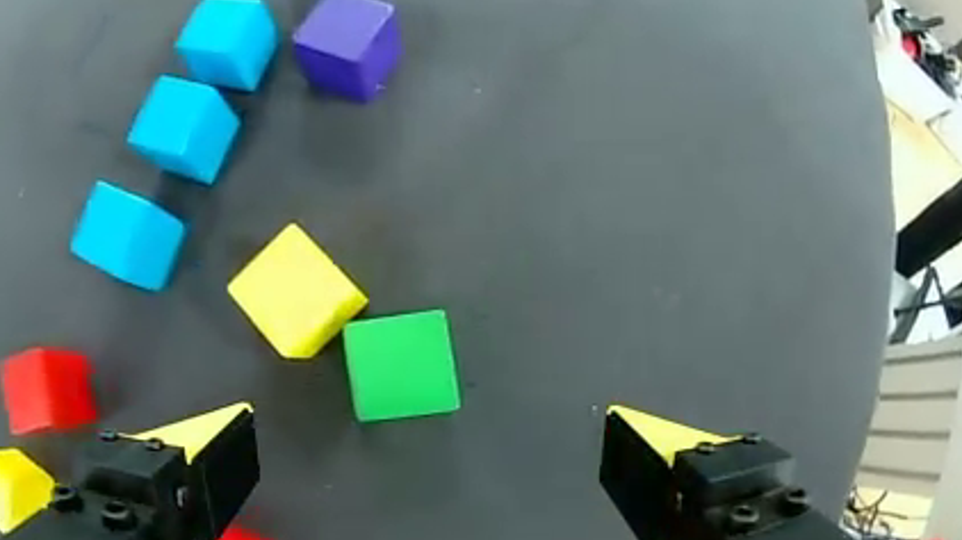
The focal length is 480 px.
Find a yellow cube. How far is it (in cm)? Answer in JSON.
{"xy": [292, 290], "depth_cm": 14.2}
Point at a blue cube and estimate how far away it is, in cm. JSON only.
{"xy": [128, 238], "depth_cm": 14.8}
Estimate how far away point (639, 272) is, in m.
0.172
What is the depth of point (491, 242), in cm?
17.6
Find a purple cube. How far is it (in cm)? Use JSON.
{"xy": [347, 44], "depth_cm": 16.5}
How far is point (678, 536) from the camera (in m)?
0.063
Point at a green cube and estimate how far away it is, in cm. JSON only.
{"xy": [397, 354], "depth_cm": 13.7}
